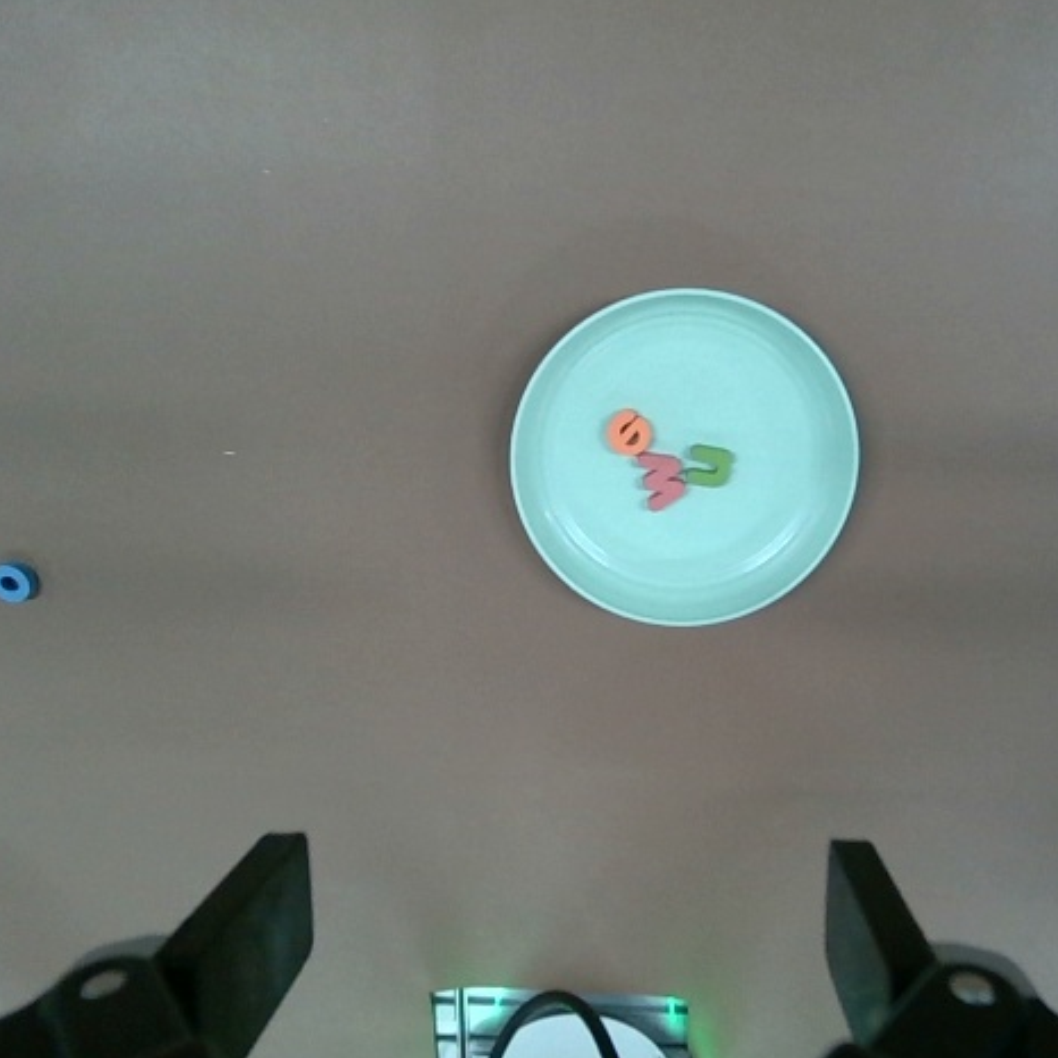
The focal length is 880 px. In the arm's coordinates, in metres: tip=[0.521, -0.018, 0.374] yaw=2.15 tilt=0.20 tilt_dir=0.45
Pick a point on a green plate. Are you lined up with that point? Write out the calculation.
Green plate: at (777, 412)
Where the gripper would land: (624, 444)
Gap right in the picture ≈ 0.089 m
Gap up in the picture ≈ 0.018 m
Picture right, in the arm's axes = (cos(yaw), sin(yaw)) = (cos(2.15), sin(2.15)) = (-0.547, 0.837)
Picture up, in the arm's axes = (-sin(yaw), cos(yaw)) = (-0.837, -0.547)
Move = gap right · picture right + gap up · picture up = 0.089 · (-0.547, 0.837) + 0.018 · (-0.837, -0.547) = (-0.064, 0.065) m
Target = tip + move = (0.521, -0.018) + (-0.064, 0.065) = (0.457, 0.047) m
Length of the move = √((-0.064)² + 0.065²) = 0.091 m
Lined up (within 0.02 m)? 0.091 ≥ 0.02, so no
